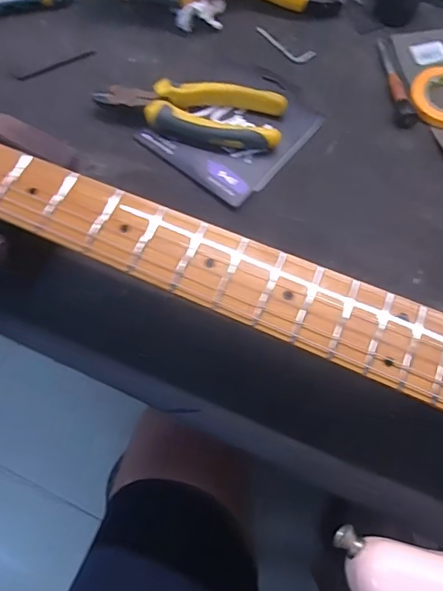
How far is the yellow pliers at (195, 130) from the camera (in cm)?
36.1
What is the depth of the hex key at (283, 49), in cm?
40.5
